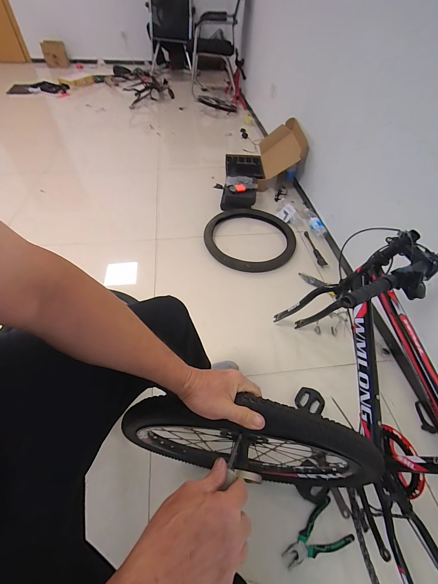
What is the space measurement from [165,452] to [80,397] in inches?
14.38

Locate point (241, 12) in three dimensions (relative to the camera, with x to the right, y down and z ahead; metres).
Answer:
(0.172, -2.161, 2.060)

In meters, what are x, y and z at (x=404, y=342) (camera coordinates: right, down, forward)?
(0.423, 0.116, 0.608)

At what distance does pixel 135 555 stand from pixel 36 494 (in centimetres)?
24.8

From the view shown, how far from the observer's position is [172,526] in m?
0.25

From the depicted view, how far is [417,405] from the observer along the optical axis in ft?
2.95

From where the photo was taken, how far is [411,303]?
85.7 cm

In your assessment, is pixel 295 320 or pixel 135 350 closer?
pixel 135 350

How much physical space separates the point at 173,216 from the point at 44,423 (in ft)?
6.22

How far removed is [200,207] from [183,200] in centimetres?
18.9

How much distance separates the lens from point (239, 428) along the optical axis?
39.7cm

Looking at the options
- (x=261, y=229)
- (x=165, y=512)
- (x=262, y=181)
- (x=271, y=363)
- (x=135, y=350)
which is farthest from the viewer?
(x=262, y=181)

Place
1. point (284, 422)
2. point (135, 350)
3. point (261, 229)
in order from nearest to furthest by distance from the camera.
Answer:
point (135, 350) → point (284, 422) → point (261, 229)

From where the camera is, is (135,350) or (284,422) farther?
(284,422)

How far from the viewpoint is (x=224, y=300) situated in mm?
1215

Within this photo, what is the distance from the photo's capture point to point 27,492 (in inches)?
14.92

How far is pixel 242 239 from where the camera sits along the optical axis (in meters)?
1.46

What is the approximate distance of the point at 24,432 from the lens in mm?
413

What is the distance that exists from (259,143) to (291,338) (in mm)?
1715

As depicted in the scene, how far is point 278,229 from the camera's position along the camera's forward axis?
1.48 metres

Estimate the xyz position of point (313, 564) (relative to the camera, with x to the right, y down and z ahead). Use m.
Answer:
(0.236, 0.685, 0.670)

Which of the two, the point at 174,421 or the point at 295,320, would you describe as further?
the point at 295,320

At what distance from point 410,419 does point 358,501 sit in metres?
0.32
